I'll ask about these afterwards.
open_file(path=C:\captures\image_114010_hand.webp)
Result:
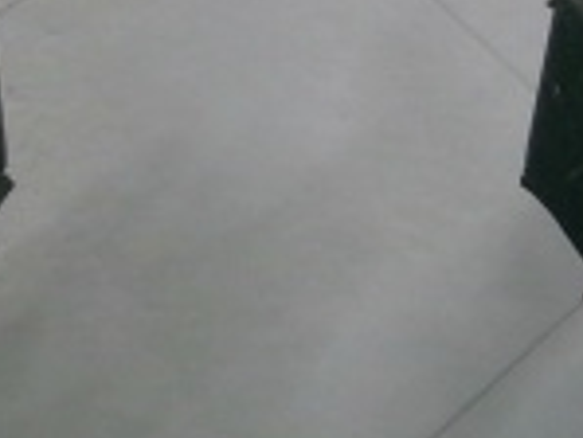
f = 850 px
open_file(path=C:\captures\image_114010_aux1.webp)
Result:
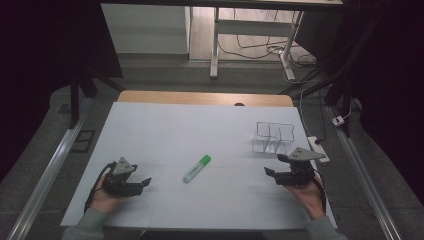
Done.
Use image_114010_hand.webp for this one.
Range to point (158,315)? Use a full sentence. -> Along the camera's viewing axis, point (158,315) is 12.0 cm out.
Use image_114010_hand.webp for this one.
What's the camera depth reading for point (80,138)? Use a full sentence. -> Point (80,138) appears at a camera distance of 12.8 cm.
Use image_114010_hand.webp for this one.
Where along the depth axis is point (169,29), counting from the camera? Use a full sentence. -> Looking through the camera, point (169,29) is about 13.6 cm away.
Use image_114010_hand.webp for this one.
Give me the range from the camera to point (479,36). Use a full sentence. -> The image puts point (479,36) at a depth of 14.0 cm.
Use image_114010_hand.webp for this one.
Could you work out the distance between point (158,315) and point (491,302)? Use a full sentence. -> The vector from point (158,315) to point (491,302) has a length of 4.7 cm.
